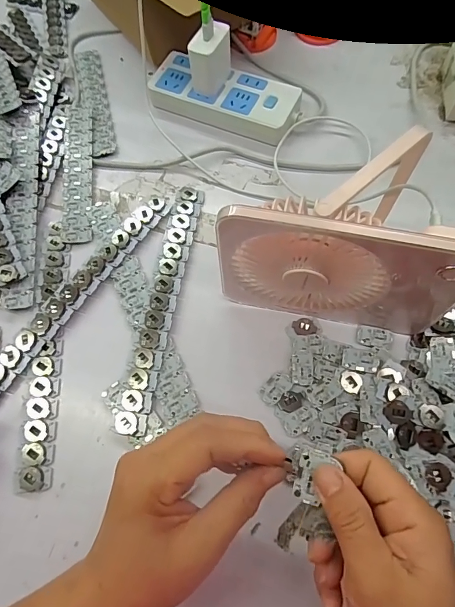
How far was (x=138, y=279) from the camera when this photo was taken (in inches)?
14.73

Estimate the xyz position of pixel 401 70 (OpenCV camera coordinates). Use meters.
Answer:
(0.213, -0.285, 0.476)

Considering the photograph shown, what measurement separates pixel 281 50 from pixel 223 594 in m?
0.58

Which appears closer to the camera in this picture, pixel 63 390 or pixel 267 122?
pixel 63 390

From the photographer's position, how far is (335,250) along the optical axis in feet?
0.96

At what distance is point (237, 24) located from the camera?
0.49 m

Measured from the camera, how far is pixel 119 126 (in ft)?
1.51

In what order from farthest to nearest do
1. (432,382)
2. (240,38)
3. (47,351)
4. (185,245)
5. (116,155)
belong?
(240,38) → (116,155) → (185,245) → (47,351) → (432,382)

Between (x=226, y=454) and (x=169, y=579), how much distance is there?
6.6 cm

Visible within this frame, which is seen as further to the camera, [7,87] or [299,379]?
[7,87]

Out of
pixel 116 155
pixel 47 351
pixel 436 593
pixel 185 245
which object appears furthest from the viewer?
pixel 116 155

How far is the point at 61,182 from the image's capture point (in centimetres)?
41.8

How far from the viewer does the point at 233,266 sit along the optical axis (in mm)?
312

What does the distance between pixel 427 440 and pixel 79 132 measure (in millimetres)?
461

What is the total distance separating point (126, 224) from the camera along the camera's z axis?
39.1 cm

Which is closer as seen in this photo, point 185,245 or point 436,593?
point 436,593

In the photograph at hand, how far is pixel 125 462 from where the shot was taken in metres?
0.22

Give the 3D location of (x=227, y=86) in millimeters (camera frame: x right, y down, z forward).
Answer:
(0, -246, 441)

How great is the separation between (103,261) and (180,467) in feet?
0.77

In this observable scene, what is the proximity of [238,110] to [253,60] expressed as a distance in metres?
0.12

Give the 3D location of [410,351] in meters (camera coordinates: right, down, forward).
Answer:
(0.158, 0.041, 0.336)

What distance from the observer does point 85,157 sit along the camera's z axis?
42.9 cm

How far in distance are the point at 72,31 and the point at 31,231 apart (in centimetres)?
32.5
